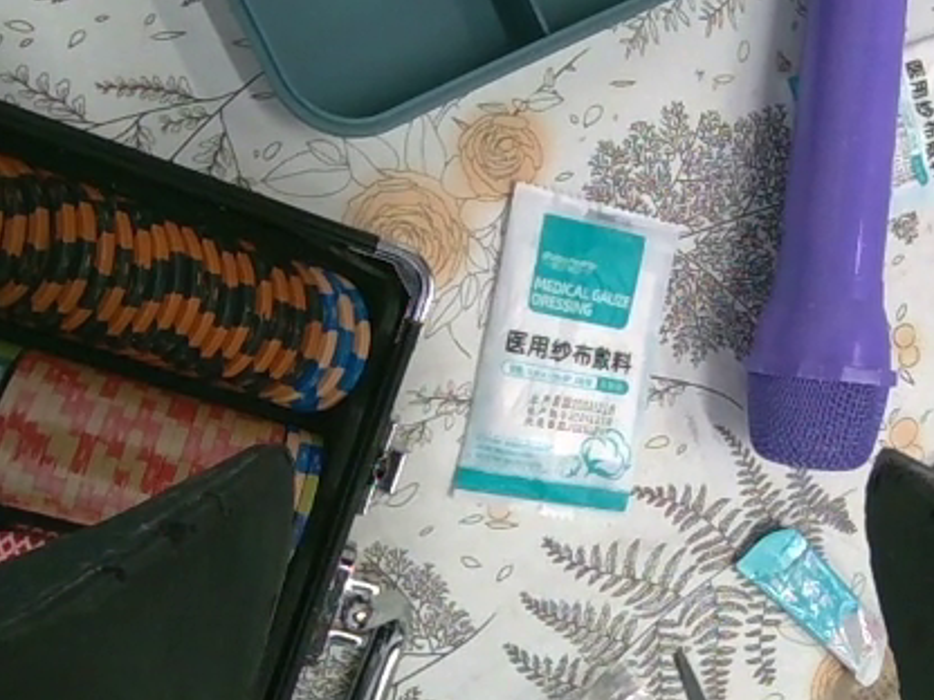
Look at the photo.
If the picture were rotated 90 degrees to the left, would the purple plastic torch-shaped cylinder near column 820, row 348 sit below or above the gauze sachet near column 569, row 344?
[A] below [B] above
B

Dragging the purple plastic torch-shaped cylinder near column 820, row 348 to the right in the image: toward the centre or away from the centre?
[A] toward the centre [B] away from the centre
B

